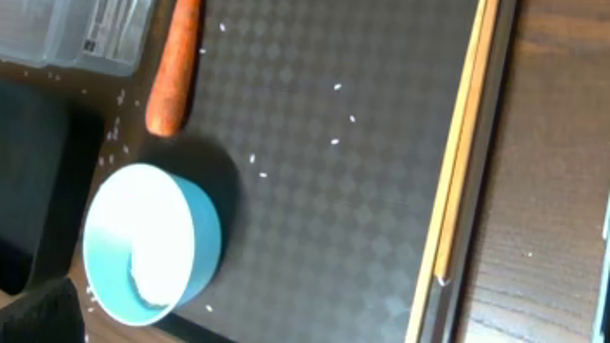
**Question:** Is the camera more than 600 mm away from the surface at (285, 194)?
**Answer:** No

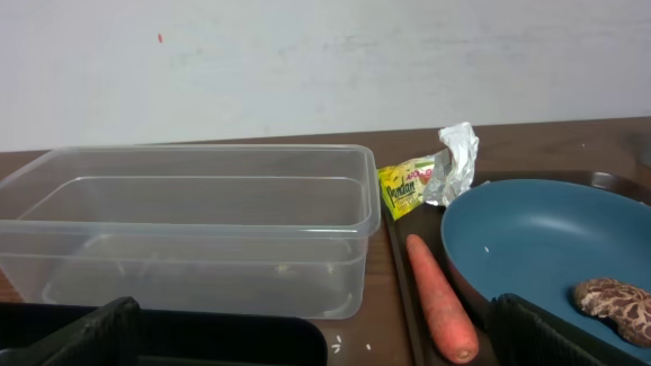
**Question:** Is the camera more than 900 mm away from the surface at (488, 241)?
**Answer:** No

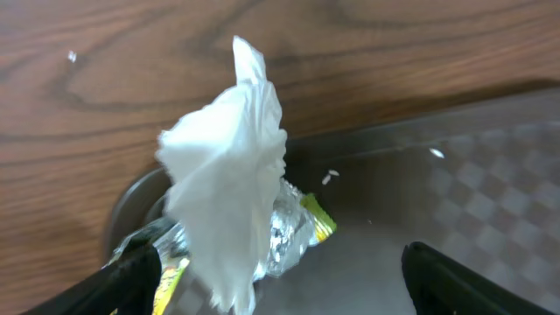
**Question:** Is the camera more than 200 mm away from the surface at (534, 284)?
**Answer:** No

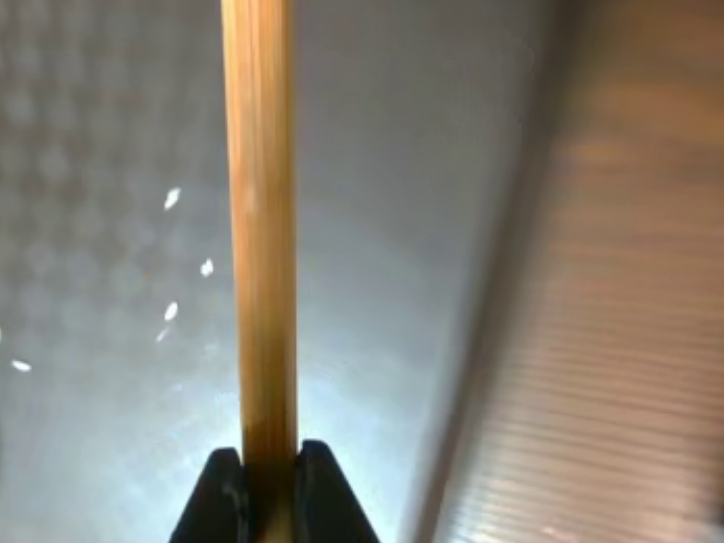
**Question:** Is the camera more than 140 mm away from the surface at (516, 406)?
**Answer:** Yes

